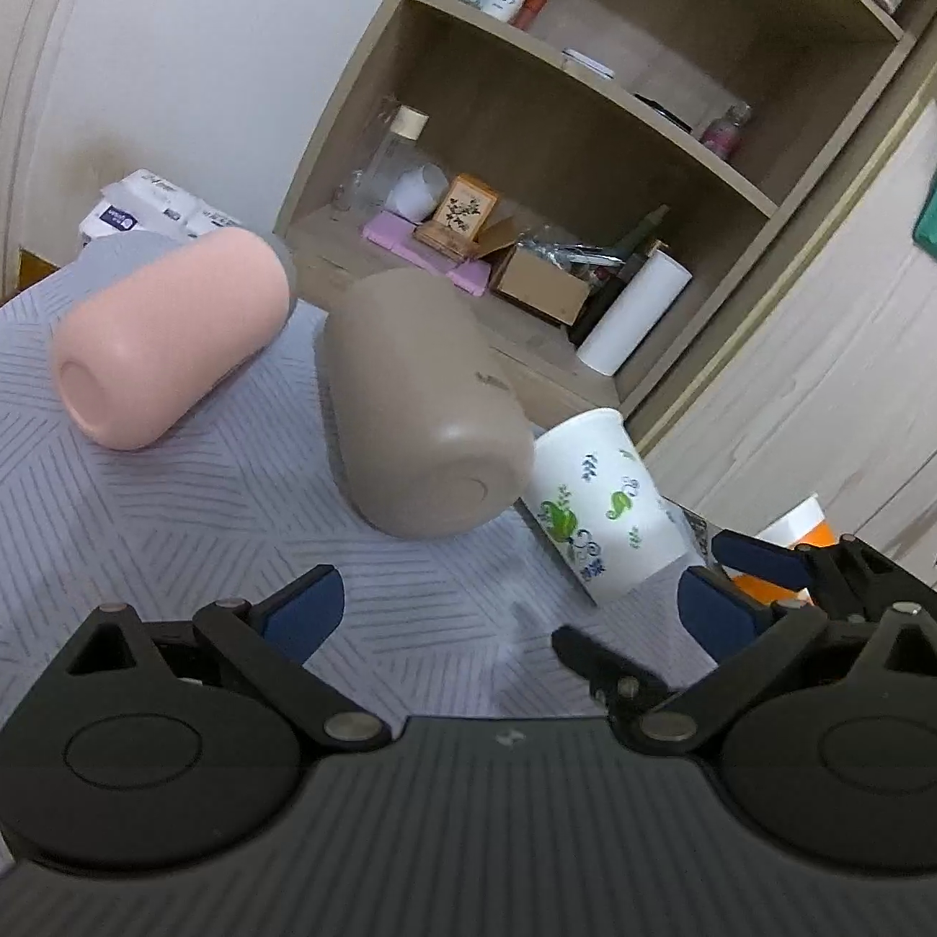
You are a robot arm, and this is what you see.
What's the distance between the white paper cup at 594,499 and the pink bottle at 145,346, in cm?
19.5

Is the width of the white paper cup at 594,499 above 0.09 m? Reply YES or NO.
NO.

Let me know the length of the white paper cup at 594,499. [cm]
8.2

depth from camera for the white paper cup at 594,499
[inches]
9.6

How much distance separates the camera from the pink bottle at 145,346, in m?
0.149

